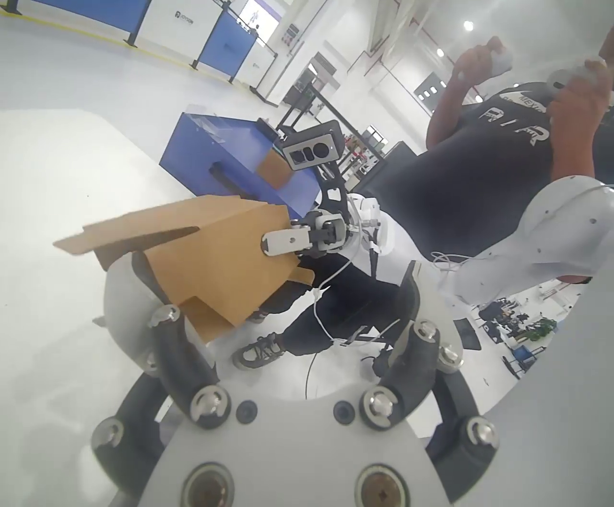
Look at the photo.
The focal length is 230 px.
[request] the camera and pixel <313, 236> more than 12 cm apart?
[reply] Yep
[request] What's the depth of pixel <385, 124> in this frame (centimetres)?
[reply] 635.5
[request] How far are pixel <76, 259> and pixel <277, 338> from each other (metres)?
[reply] 0.933
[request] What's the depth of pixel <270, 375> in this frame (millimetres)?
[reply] 1188
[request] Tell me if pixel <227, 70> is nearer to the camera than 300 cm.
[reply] Nope
